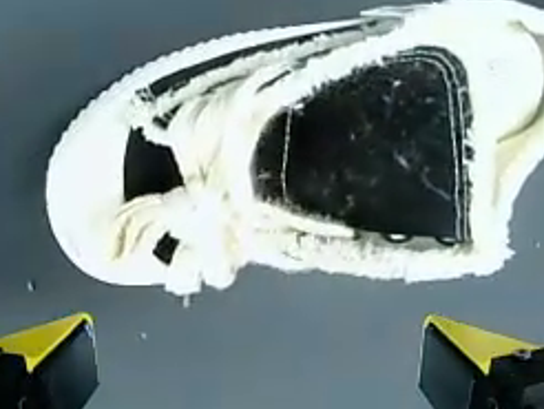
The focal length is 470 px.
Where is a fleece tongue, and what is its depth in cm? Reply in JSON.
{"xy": [368, 158], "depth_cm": 13.7}
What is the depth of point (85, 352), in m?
0.10
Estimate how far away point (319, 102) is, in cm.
14.3
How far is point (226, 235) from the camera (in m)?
0.15
